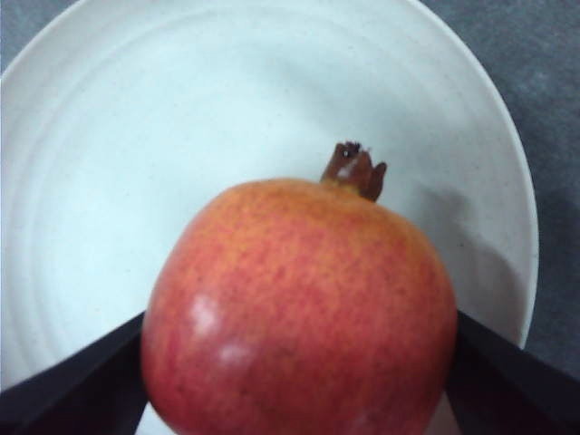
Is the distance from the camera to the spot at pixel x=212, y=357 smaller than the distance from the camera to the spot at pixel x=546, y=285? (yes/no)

yes

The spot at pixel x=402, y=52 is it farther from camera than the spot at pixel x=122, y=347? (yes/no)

yes

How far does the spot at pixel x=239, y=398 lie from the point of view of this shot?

70 millimeters

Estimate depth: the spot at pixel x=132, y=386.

89 millimeters

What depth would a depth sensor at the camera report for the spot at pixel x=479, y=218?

128 millimeters

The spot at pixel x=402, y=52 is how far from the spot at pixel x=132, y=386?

126 millimeters

